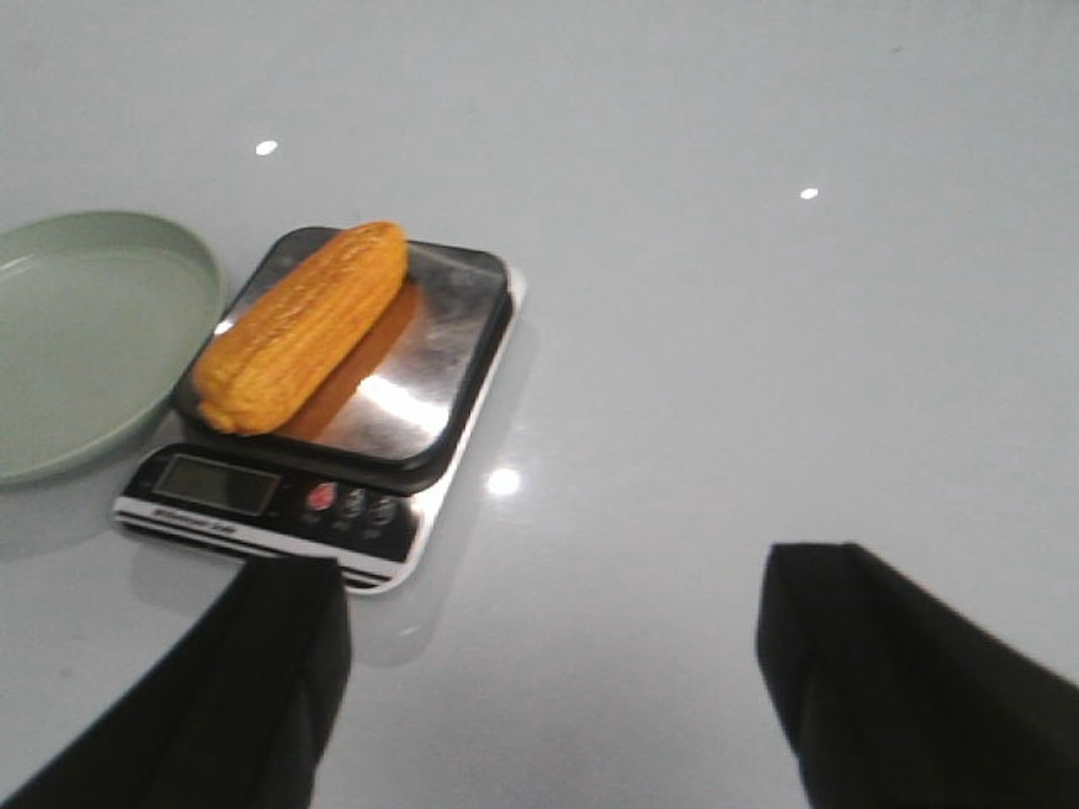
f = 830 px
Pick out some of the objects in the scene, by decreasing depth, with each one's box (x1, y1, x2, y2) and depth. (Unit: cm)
light green plate: [0, 212, 224, 485]; 47.9 cm
black digital scale: [113, 228, 524, 593]; 37.4 cm
orange corn cob: [192, 222, 408, 435]; 35.2 cm

